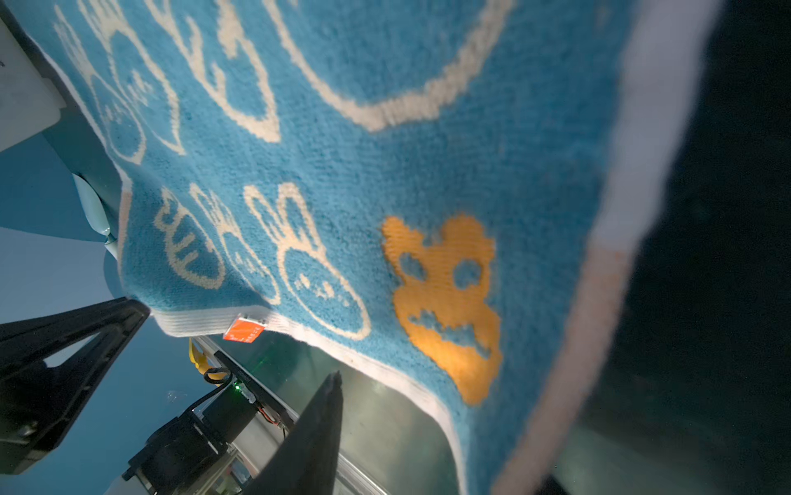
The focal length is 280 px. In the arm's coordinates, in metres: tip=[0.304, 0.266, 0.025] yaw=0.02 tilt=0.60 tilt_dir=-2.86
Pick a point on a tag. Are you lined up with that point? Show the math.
Tag: at (245, 328)
Spot straight below the gripper: (403, 373)
Offset right in the picture ≈ -0.095 m
Offset up in the picture ≈ -0.034 m, ignoring height (the point only appears above the landing spot because of the viewpoint)
Picture right, in the arm's axes = (cos(yaw), sin(yaw)) = (cos(0.02), sin(0.02)) = (1.000, 0.020)
Picture up, in the arm's axes = (-sin(yaw), cos(yaw)) = (-0.020, 1.000)
Move = offset right · picture right + offset up · picture up = -0.095 · (1.000, 0.020) + (-0.034) · (-0.020, 1.000) = (-0.094, -0.036) m
Goal = tip + move = (0.304, 0.266) + (-0.094, -0.036) = (0.210, 0.230) m
Distance to move = √((-0.094)² + (-0.036)²) = 0.101 m
Lined up (within 0.02 m)? 0.101 ≥ 0.02, so no
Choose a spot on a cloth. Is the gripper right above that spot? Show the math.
Cloth: at (394, 172)
Spot straight below the gripper: (403, 373)
Offset right in the picture ≈ -0.004 m
Offset up in the picture ≈ 0.071 m
Picture right, in the arm's axes = (cos(yaw), sin(yaw)) = (cos(0.02), sin(0.02)) = (1.000, 0.020)
Picture up, in the arm's axes = (-sin(yaw), cos(yaw)) = (-0.020, 1.000)
Move = offset right · picture right + offset up · picture up = -0.004 · (1.000, 0.020) + 0.071 · (-0.020, 1.000) = (-0.005, 0.071) m
Goal = tip + move = (0.304, 0.266) + (-0.005, 0.071) = (0.299, 0.337) m
Distance to move = √((-0.005)² + 0.071²) = 0.071 m
Lined up (within 0.02 m)? 0.071 ≥ 0.02, so no
